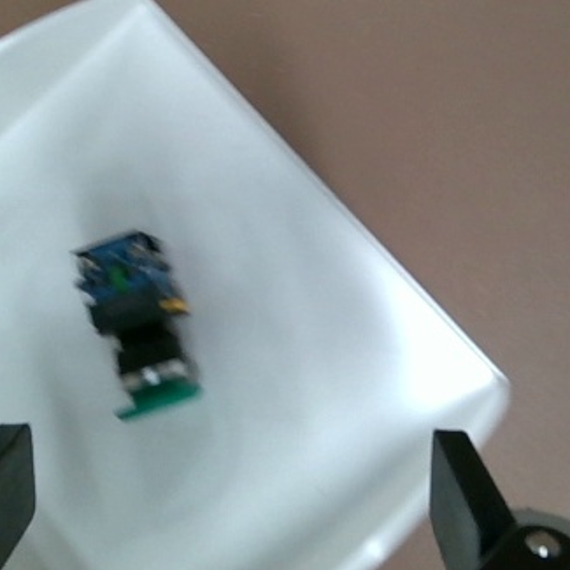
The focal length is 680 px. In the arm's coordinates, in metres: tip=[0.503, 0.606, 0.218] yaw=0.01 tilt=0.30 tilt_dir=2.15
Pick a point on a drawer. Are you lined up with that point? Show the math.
Drawer: at (297, 304)
Going straight down, the gripper lands at: (310, 375)
Error right in the picture ≈ -0.006 m
Error up in the picture ≈ 0.031 m
Picture right, in the arm's axes = (cos(yaw), sin(yaw)) = (cos(0.01), sin(0.01)) = (1.000, 0.010)
Picture up, in the arm's axes = (-sin(yaw), cos(yaw)) = (-0.010, 1.000)
Move = error right × picture right + error up × picture up = -0.006 × (1.000, 0.010) + 0.031 × (-0.010, 1.000) = (-0.006, 0.031) m
New position = tip + move = (0.503, 0.606) + (-0.006, 0.031) = (0.497, 0.637) m
Length of the move = √((-0.006)² + 0.031²) = 0.032 m
Lined up (within 0.02 m)? 0.032 ≥ 0.02, so no
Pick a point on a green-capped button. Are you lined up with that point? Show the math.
Green-capped button: at (135, 318)
Going straight down, the gripper lands at: (310, 375)
Error right in the picture ≈ -0.072 m
Error up in the picture ≈ 0.027 m
Picture right, in the arm's axes = (cos(yaw), sin(yaw)) = (cos(0.01), sin(0.01)) = (1.000, 0.010)
Picture up, in the arm's axes = (-sin(yaw), cos(yaw)) = (-0.010, 1.000)
Move = error right × picture right + error up × picture up = -0.072 × (1.000, 0.010) + 0.027 × (-0.010, 1.000) = (-0.072, 0.026) m
New position = tip + move = (0.503, 0.606) + (-0.072, 0.026) = (0.431, 0.632) m
Length of the move = √((-0.072)² + 0.026²) = 0.077 m
Lined up (within 0.02 m)? 0.077 ≥ 0.02, so no
